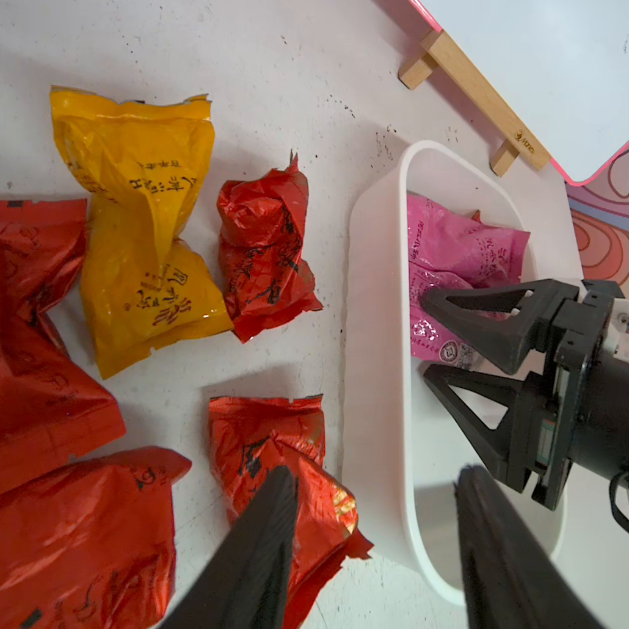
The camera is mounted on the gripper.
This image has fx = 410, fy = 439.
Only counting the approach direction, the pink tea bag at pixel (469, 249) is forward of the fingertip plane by 0.22m.
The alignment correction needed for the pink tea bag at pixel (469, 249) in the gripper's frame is 0.07m to the right and 0.05m down.
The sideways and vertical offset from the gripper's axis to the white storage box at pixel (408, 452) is 0.02m to the right and 0.08m down.
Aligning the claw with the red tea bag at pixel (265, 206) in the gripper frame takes 0.05m to the left and 0.02m up.
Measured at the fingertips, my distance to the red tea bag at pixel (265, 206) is 0.13m.
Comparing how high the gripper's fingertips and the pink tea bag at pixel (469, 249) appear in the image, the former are lower.
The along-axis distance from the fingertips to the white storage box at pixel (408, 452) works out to 0.07m.
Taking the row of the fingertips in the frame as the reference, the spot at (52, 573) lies below it.
